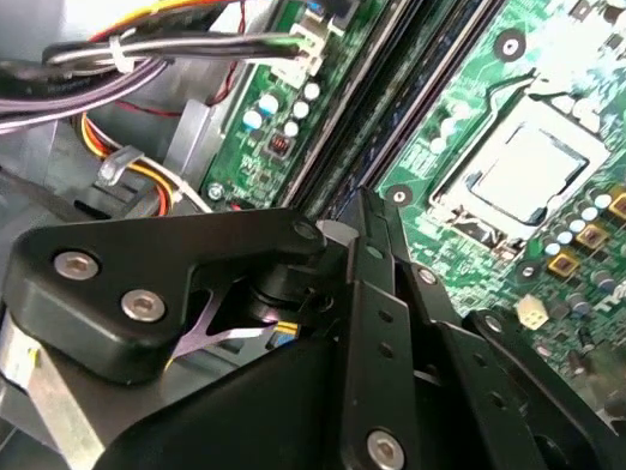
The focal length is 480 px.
> depth from camera for the point at <262, 181>
Answer in a sentence.
The depth at the point at <262, 181> is 222 mm.
> Give me the range from the camera to the point at <374, 133>. Answer in a sentence.
In this image, the depth of the point at <374, 133> is roughly 195 mm.
> between the point at <359, 432> and the point at <271, 196> which is further from camera
Answer in a sentence.
Between the point at <359, 432> and the point at <271, 196>, the more distant from the lens is the point at <271, 196>.
